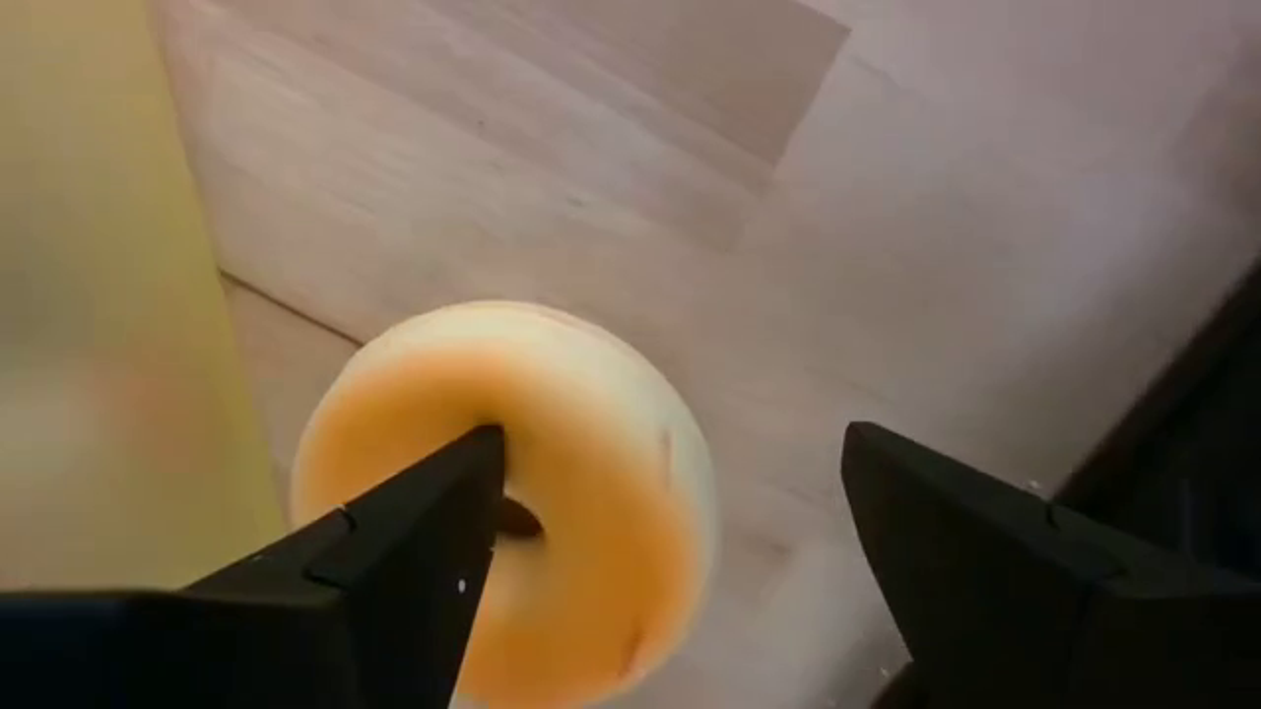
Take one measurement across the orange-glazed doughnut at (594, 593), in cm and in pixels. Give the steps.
Physical size ~ 7.8 cm
Opposite edges: (377, 340), (670, 651)
Apparent size = sqrt((670 - 377)**2 + (651 - 340)**2) = 427 px
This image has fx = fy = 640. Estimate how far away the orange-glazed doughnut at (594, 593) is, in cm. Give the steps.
Distance from the camera = focal length * physical size / apparent size = 640 * 7.8 / 427 = 11.7 cm
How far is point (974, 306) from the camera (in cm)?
11.8
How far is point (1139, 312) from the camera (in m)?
0.115
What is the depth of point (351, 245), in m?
0.128
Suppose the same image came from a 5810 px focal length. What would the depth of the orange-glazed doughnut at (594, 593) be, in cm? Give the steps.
Distance from the camera = focal length * physical size / apparent size = 5810 * 7.8 / 427 = 106.1 cm
